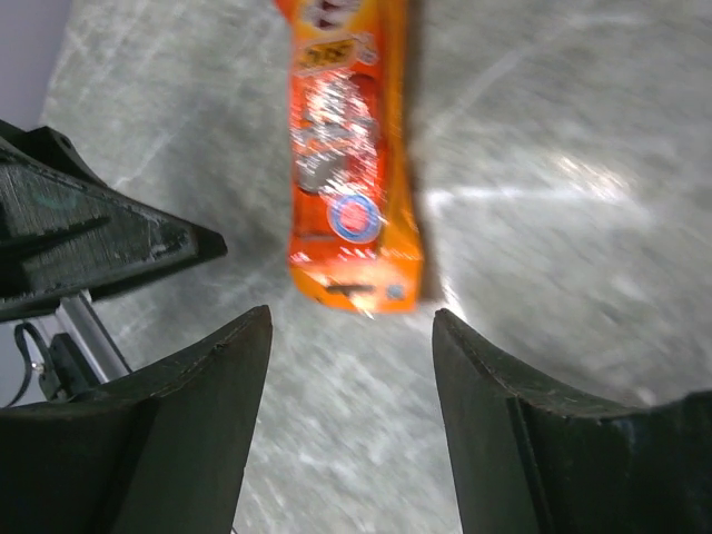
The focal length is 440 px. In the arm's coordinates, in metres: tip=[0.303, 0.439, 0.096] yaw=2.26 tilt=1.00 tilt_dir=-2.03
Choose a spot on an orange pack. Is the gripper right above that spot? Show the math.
Orange pack: pixel (354, 241)
Going straight down, the gripper lands at: (441, 301)
Gap right in the picture ~ -0.032 m
Gap up in the picture ~ 0.029 m
Picture right, in the arm's axes = (cos(yaw), sin(yaw)) = (cos(2.26), sin(2.26)) = (-0.636, 0.772)
Picture up, in the arm's axes = (-sin(yaw), cos(yaw)) = (-0.772, -0.636)
Move = gap right * picture right + gap up * picture up = -0.032 * (-0.636, 0.772) + 0.029 * (-0.772, -0.636) = (-0.002, -0.043) m
New position = tip + move = (0.303, 0.439) + (-0.002, -0.043) = (0.301, 0.396) m
Distance to move = sqrt((-0.002)**2 + (-0.043)**2) = 0.043 m
Lined up (within 0.02 m)? 0.043 >= 0.02, so no
